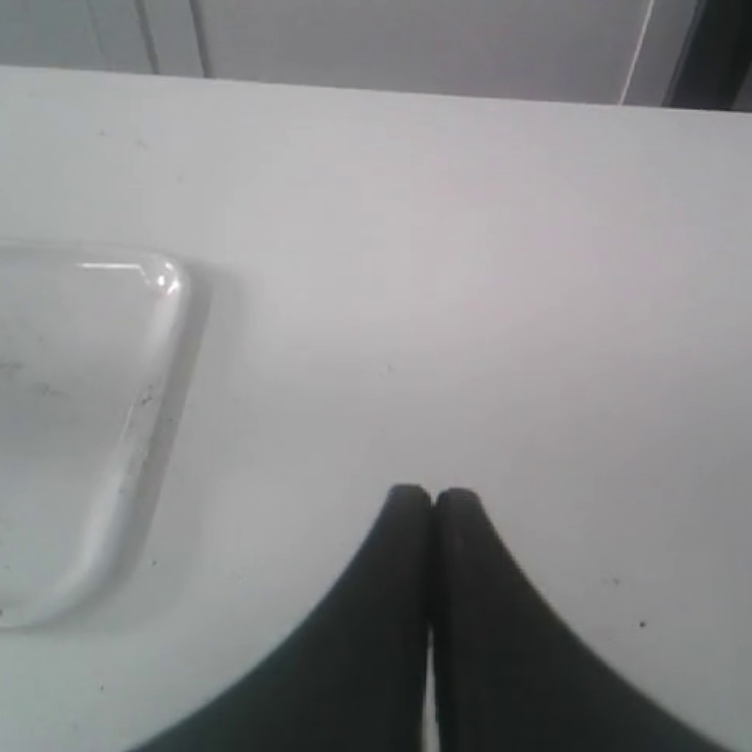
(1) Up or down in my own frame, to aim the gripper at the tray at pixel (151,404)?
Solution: It's down in the gripper's frame.
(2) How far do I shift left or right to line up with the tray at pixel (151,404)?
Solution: Close to 4.9 in left.
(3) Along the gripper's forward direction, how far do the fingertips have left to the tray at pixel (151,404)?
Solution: 8.7 in forward.
